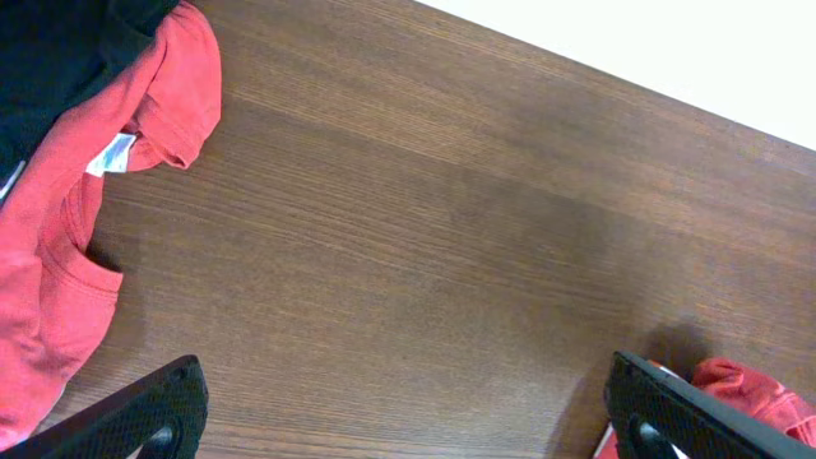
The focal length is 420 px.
- tool tip to the small white label seen at (114, 156): 314 mm
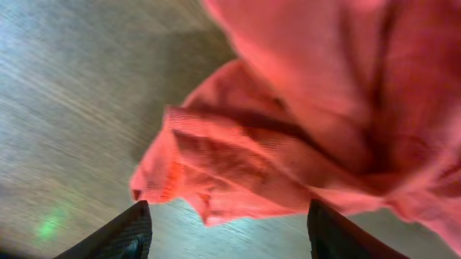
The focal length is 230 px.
- tool tip to the crumpled sleeve seen at (217, 165): 20 mm
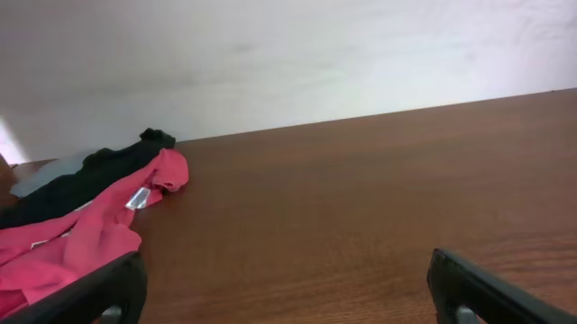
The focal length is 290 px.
- tool tip to the orange-red shirt seen at (82, 238): 295 mm
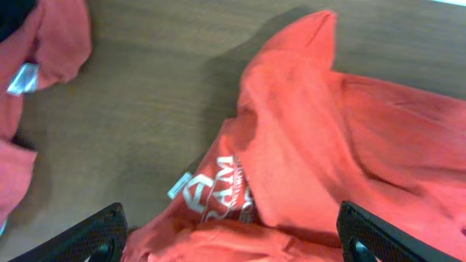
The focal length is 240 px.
- tool tip to the T-shirt seen at (313, 146): 201 mm
